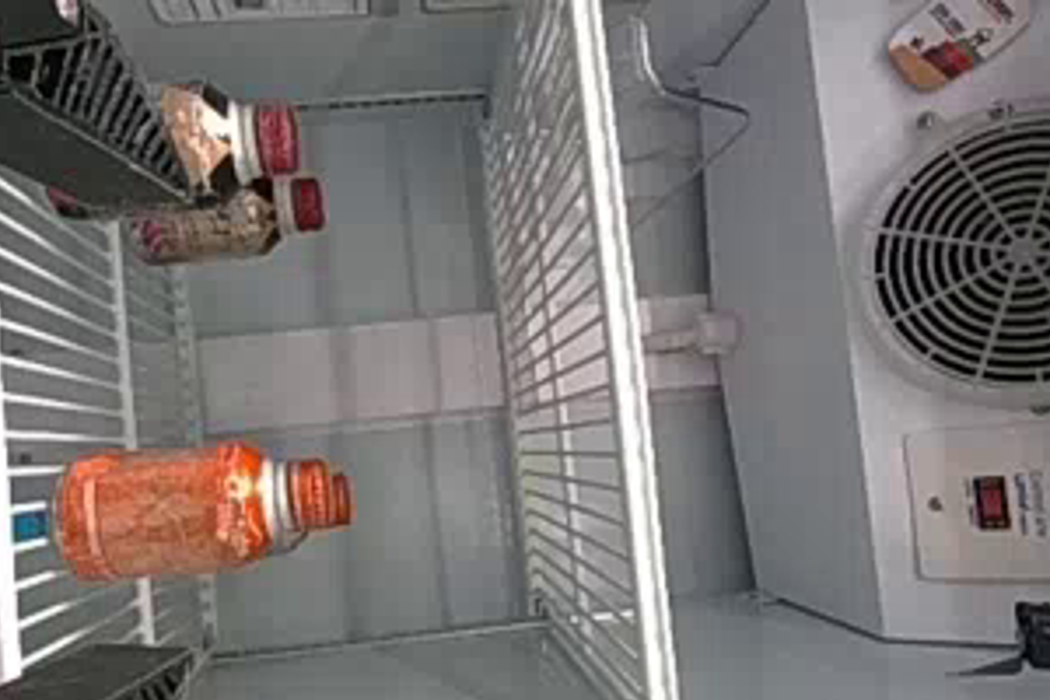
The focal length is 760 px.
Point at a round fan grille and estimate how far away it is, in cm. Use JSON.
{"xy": [1030, 278], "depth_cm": 44.3}
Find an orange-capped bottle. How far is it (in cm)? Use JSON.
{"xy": [180, 512], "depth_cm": 36.6}
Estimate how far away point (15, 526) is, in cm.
35.3
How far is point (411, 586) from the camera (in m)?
0.684
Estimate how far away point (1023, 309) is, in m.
0.442
